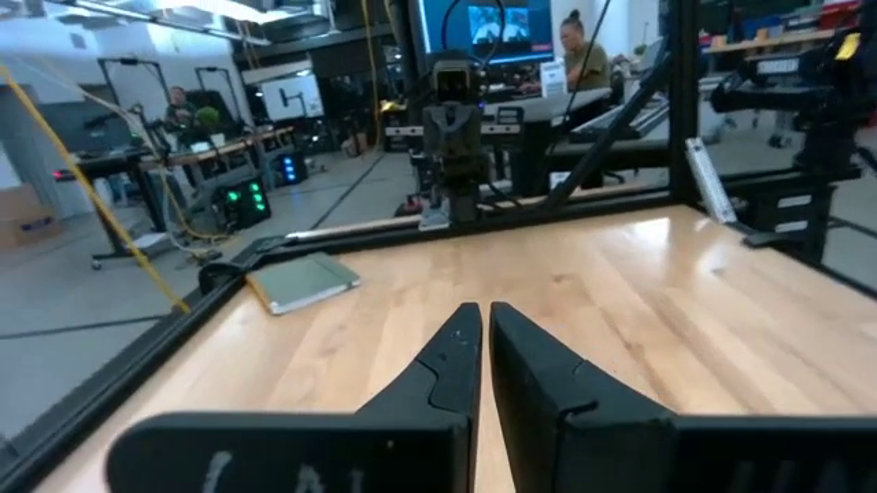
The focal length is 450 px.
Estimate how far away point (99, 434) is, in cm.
40.0
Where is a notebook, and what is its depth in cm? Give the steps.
Location: (293, 282)
Edge pixels: (257, 295), (345, 266)
Size in pixels = √((345 - 257)² + (295 - 266)²) = 93 px
Real size ≈ 13.1 cm
Depth = focal length · real size / size in pixels = 450 · 13.1 / 93 = 63.4 cm
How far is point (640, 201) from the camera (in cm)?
74.3
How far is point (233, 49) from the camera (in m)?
5.376
